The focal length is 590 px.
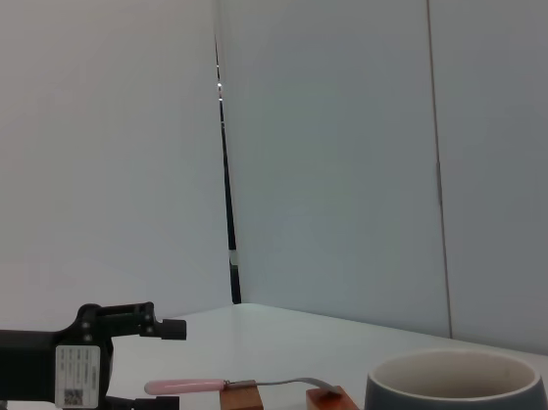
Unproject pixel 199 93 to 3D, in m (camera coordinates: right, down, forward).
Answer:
(-0.118, -0.177, 0.941)

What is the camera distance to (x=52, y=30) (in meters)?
0.812

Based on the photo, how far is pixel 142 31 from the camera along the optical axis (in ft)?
2.907

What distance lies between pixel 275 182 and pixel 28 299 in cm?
37.5

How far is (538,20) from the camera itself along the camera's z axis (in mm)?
560

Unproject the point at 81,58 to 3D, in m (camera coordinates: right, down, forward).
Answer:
(-0.267, -0.204, 0.835)

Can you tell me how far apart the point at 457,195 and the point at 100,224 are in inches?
19.37

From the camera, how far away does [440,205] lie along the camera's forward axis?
665 millimetres

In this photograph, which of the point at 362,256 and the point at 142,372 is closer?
the point at 142,372

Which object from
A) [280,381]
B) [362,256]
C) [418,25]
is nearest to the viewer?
[280,381]

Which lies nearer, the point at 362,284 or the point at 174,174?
the point at 362,284

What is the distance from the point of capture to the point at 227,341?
73.2 centimetres

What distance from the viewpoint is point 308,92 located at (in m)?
0.811

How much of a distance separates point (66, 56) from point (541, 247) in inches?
25.36

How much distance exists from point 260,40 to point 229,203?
10.34 inches

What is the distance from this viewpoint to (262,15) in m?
0.871

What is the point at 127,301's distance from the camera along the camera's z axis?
34.38 inches

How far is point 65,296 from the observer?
2.697 ft

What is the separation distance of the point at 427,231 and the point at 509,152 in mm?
133

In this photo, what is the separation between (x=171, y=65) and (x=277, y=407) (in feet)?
1.937

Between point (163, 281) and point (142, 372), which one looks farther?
point (163, 281)

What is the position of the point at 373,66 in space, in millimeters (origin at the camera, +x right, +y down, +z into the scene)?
(120, -168, 719)

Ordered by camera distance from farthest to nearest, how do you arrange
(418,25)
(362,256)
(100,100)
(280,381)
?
(100,100)
(362,256)
(418,25)
(280,381)
